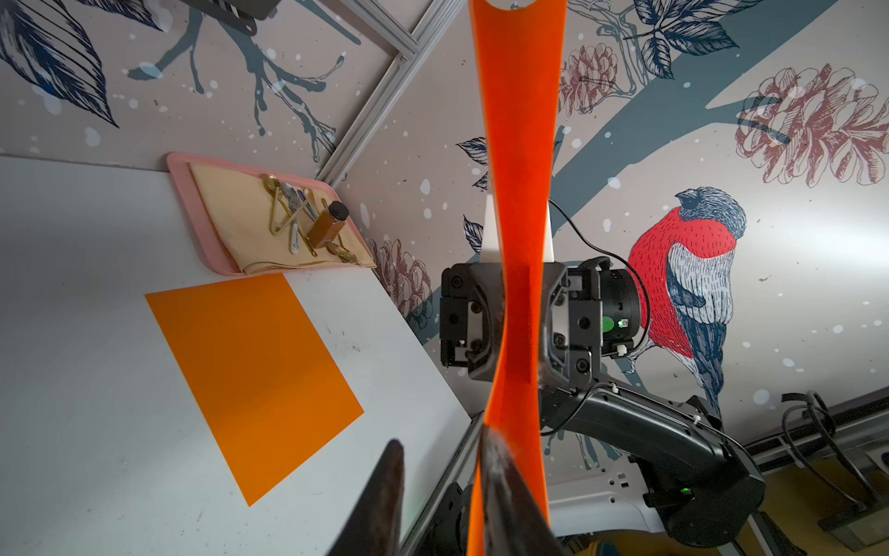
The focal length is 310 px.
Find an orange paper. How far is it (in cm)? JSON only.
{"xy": [266, 383], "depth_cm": 46.6}
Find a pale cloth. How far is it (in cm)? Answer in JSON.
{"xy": [236, 198], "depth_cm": 61.7}
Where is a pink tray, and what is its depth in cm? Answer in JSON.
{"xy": [217, 257], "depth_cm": 52.1}
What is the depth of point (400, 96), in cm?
76.7
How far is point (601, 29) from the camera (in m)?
0.57
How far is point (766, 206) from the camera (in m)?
0.51
